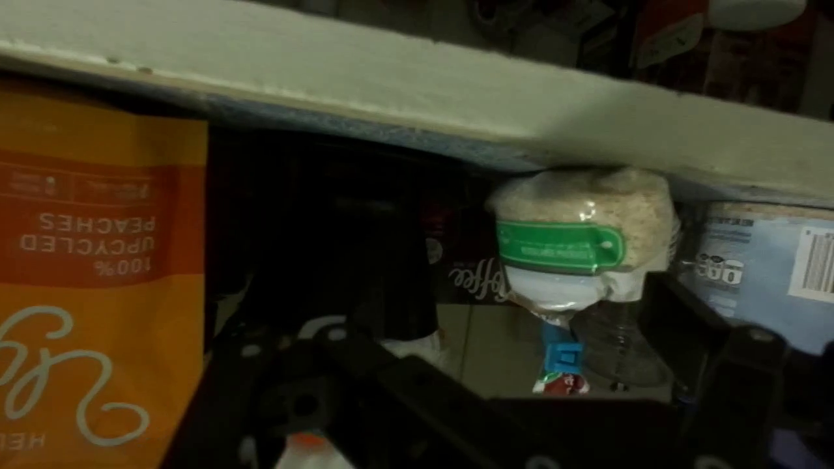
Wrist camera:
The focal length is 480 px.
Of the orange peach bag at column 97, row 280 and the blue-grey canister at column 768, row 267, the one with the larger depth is the blue-grey canister.
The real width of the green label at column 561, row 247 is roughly 2 cm.
